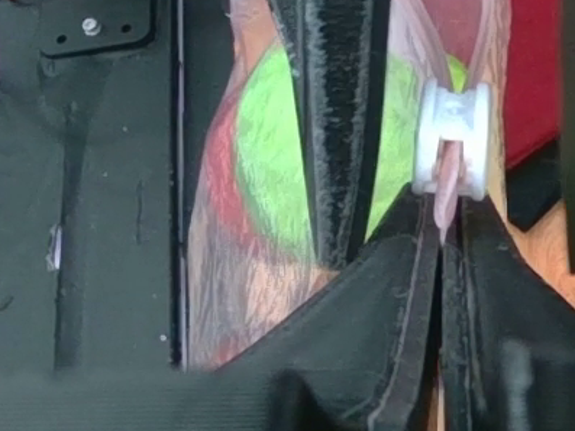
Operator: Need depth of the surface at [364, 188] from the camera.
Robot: I'd estimate 0.113 metres.
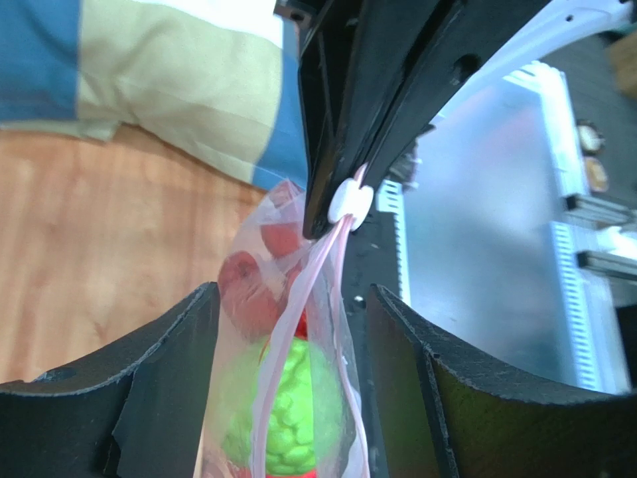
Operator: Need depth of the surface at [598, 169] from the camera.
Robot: I'd estimate 2.624 metres.
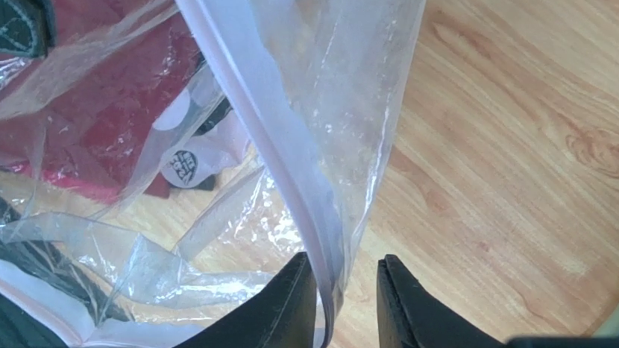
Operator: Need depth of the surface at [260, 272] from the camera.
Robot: I'd estimate 0.402 metres.
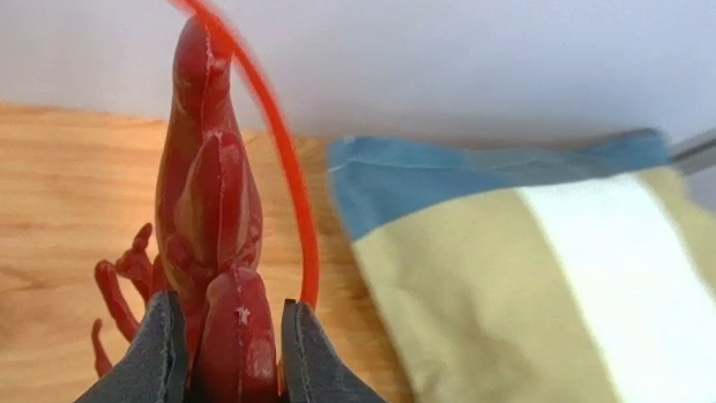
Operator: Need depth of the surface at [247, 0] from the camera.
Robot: I'd estimate 0.471 metres.
